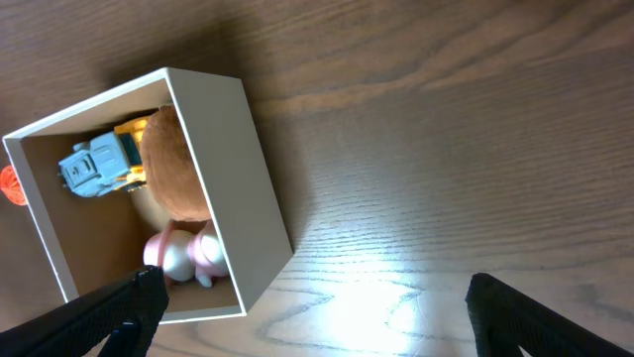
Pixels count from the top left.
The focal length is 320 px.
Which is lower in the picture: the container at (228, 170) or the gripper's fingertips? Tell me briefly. In the picture, the gripper's fingertips appear lower than the container at (228, 170).
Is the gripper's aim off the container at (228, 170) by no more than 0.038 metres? no
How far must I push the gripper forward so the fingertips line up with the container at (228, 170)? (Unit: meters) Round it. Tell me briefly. Estimated 0.17 metres.
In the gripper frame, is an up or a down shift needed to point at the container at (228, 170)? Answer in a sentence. Go down.
